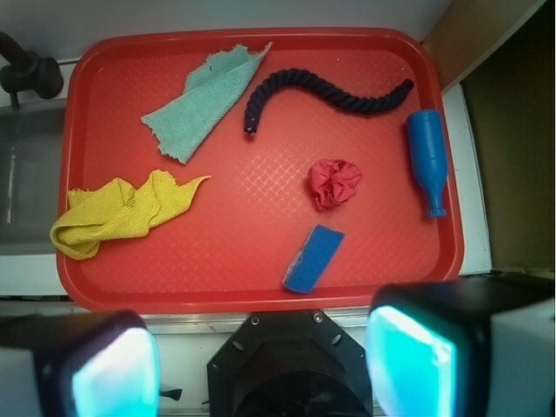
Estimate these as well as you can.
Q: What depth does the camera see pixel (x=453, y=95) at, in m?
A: About 0.325 m
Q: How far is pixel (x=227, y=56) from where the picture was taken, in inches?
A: About 12.1 in
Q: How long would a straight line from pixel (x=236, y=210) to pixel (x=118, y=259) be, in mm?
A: About 128 mm
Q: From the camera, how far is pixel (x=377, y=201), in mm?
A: About 300 mm
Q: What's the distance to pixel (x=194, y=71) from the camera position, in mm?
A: About 304 mm
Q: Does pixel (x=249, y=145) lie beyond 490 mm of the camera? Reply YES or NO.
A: NO
